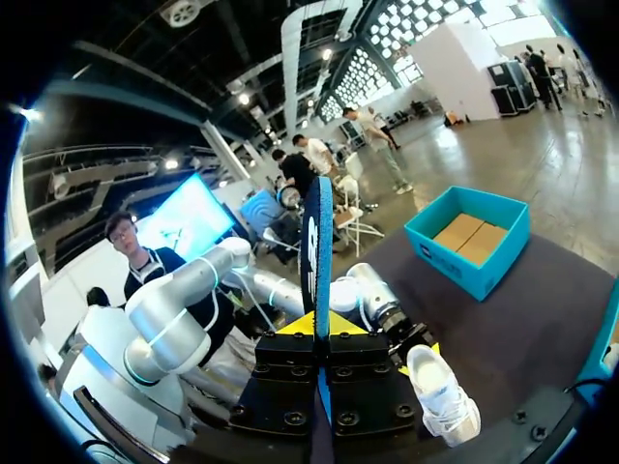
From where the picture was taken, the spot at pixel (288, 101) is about 6.05 m away.
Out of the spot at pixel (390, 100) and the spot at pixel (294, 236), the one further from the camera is the spot at pixel (390, 100).
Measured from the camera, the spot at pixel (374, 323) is 0.52 m away.
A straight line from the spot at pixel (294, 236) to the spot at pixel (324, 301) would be 2.71 m long.
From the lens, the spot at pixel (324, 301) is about 0.09 m away.
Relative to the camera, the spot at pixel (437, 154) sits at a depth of 3.50 m.
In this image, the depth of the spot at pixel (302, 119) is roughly 6.77 m.
